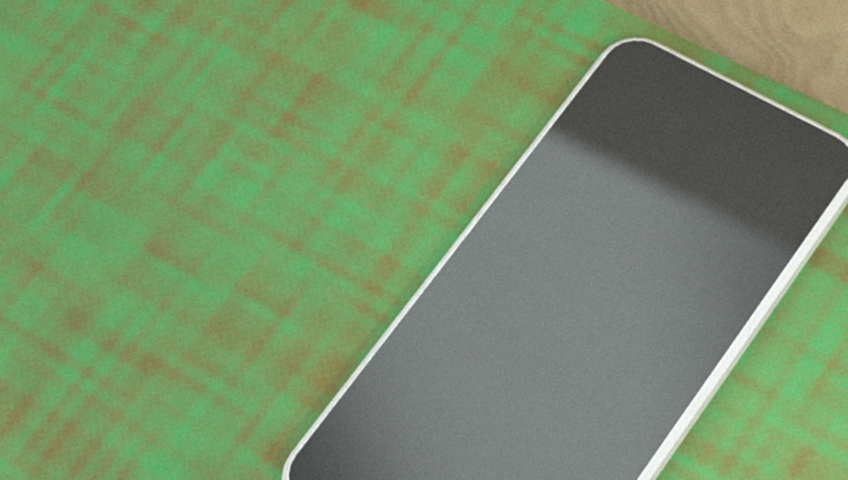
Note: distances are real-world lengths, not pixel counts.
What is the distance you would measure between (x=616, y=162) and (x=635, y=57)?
33 mm

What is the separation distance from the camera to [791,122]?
19.36 inches

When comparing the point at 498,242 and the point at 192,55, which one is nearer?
the point at 498,242

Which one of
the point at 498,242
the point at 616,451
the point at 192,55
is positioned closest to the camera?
the point at 616,451

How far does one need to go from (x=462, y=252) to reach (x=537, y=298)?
0.024 metres

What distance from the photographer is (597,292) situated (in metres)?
0.476

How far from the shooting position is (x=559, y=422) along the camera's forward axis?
460 mm

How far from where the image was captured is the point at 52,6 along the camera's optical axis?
0.551m

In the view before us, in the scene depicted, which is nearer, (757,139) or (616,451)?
(616,451)

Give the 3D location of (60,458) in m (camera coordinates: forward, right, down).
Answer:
(0.482, -0.092, 0.055)

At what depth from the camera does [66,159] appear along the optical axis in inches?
20.68

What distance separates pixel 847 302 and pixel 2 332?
218mm

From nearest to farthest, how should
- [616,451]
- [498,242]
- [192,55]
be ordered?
[616,451]
[498,242]
[192,55]

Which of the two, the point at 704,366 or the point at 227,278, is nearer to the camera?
the point at 704,366

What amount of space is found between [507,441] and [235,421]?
7.1cm

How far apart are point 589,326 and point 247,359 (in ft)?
0.289

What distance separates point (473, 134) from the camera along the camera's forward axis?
51.2 centimetres

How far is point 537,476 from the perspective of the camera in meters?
0.454

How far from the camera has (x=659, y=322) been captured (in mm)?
469

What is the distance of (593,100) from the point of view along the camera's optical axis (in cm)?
50.3

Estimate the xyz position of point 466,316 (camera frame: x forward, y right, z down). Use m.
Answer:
(0.477, 0.011, 0.019)

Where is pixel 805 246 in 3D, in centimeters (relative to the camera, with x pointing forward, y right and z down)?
(47.5, 9.5, 0.2)

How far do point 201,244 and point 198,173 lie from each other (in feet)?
0.073
